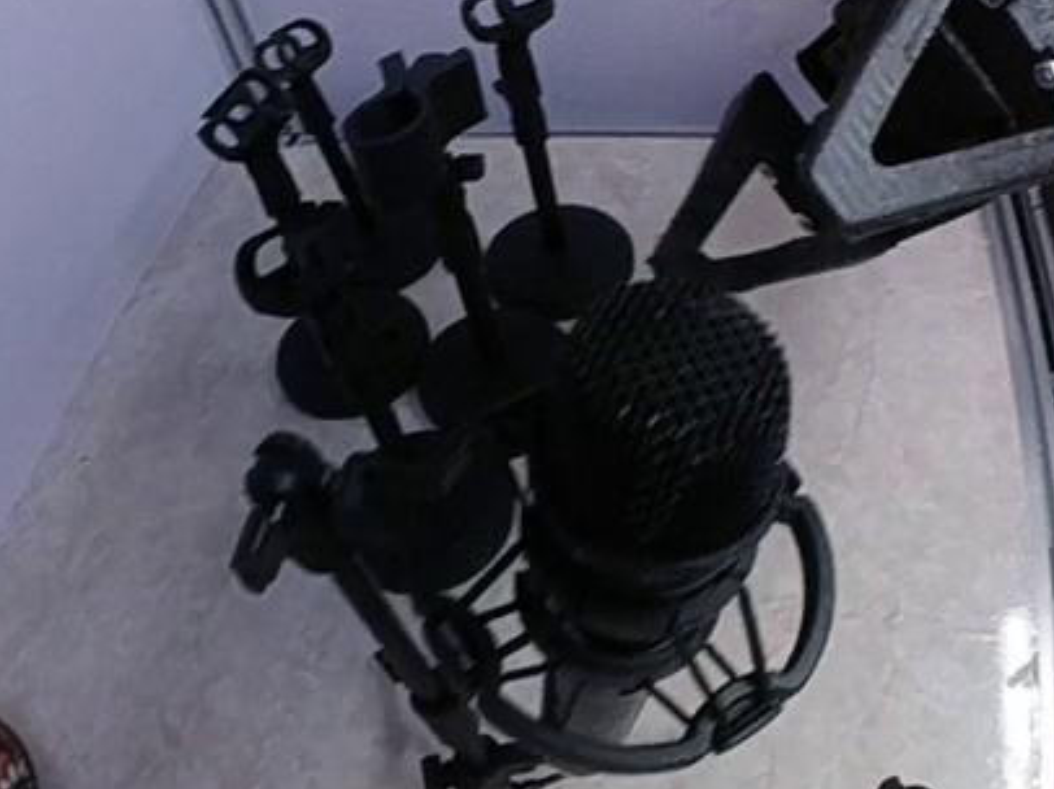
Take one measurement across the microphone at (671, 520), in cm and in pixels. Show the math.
Actual size: about 4.3 cm
Endpoints: (531, 471), (754, 550)
Size in the image = sqrt((754 - 531)^2 + (550 - 471)^2) = 237 px
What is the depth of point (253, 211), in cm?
81.1
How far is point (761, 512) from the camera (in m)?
0.16
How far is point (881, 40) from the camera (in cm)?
16.1
